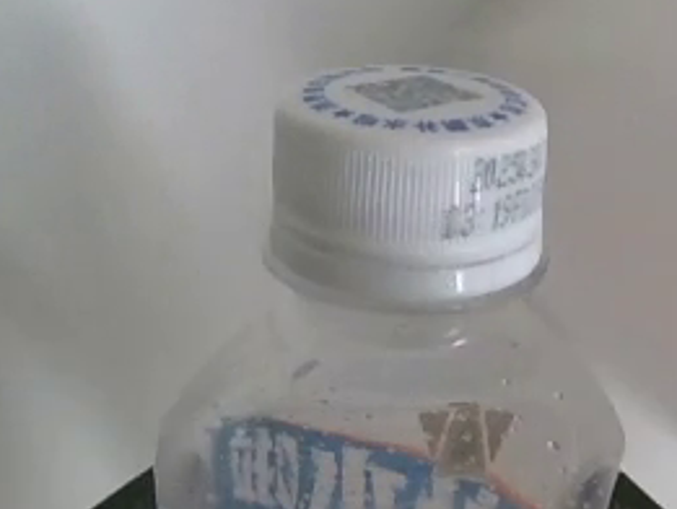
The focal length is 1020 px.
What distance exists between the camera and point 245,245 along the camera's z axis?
277 mm

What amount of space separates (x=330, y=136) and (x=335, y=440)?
28mm

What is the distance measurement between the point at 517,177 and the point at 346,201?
0.016 metres

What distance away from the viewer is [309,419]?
9.8 cm

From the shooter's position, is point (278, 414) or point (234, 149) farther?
point (234, 149)

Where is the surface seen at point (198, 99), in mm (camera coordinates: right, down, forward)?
(-33, -37, 257)

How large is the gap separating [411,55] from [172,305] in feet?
0.303

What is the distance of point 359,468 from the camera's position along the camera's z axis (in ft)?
0.315

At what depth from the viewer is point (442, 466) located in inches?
3.69

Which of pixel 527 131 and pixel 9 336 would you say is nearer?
pixel 527 131

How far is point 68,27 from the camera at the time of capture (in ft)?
0.777

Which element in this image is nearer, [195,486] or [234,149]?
[195,486]

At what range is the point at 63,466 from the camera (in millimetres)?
272

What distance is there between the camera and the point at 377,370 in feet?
0.318

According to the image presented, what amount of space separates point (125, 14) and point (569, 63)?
10.3cm

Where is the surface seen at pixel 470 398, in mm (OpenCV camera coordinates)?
(13, 14, 95)

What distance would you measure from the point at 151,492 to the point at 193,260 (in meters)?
0.149

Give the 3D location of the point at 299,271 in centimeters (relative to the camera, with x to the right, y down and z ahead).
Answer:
(-0.4, 0.2, 9.8)

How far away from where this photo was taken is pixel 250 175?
10.66 inches

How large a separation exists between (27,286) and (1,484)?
54 mm

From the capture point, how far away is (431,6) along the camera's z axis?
10.97 inches
